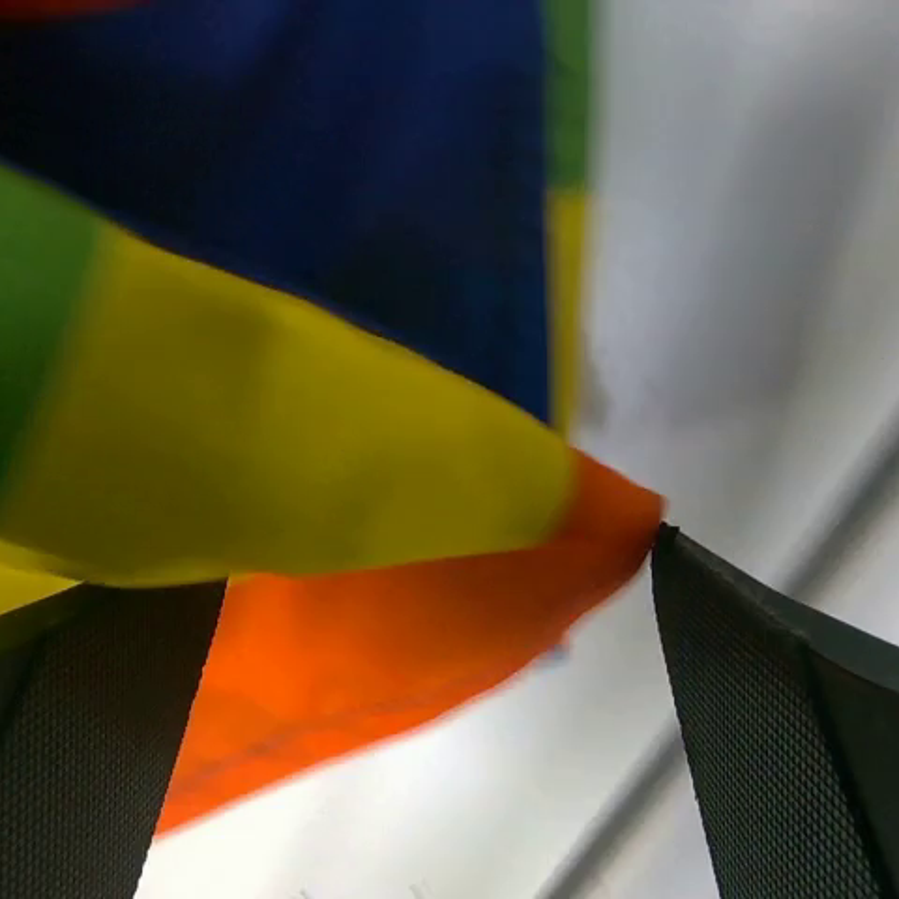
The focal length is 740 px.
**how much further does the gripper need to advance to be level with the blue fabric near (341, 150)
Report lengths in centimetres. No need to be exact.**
4 cm more.

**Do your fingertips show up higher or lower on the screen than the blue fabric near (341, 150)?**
The fingertips are lower in the photo.

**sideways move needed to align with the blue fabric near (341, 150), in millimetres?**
It's 16 mm to the left.

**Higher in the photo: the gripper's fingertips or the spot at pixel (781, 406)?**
In the photo, the spot at pixel (781, 406) appears higher than the gripper's fingertips.

